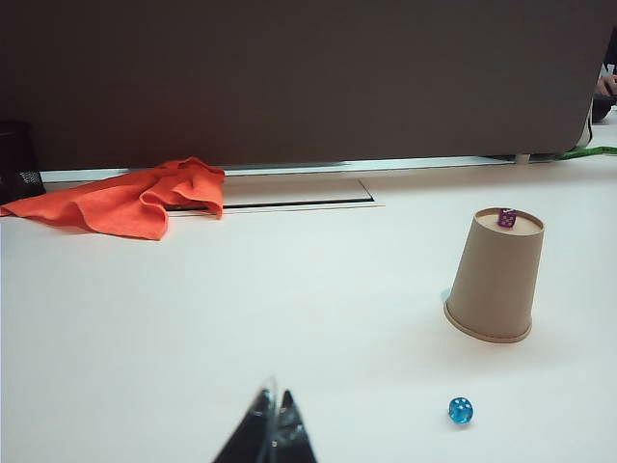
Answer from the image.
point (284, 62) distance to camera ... 63 cm
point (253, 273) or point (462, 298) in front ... Point (462, 298)
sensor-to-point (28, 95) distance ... 60 cm
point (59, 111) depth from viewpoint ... 61 cm
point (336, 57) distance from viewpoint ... 64 cm
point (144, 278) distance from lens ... 44 cm
